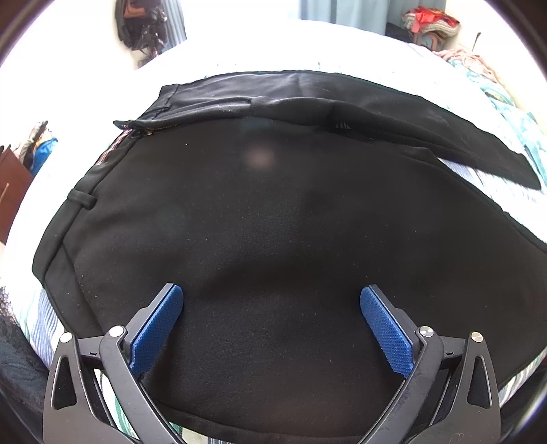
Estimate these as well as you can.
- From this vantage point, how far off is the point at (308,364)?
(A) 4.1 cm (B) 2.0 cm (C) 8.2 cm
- C
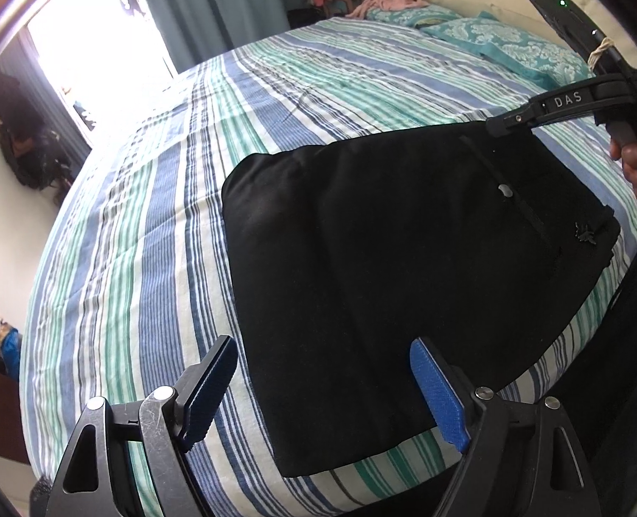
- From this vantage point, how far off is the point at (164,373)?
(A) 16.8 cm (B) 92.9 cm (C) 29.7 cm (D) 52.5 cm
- A
